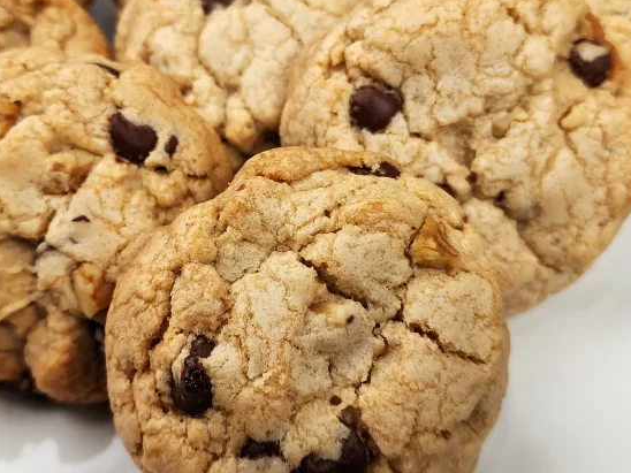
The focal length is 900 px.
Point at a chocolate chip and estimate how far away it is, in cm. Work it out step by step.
Position in the image: (194, 380)
Endpoints: (189, 414), (202, 336)
Size in the image = √((202 - 189)² + (414 - 336)²) = 79 px
Real size ≈ 1.4 cm
Depth = focal length · real size / size in the image = 900 · 1.4 / 79 = 15.9 cm
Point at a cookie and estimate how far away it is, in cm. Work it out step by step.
Position in the image: (487, 113)
Endpoints: (349, 17), (629, 212)
Size in the image = √((629 - 349)² + (212 - 17)²) = 341 px
Real size ≈ 7.3 cm
Depth = focal length · real size / size in the image = 900 · 7.3 / 341 = 19.3 cm
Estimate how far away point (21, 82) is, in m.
0.190
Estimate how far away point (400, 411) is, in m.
0.158
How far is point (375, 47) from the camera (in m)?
0.191
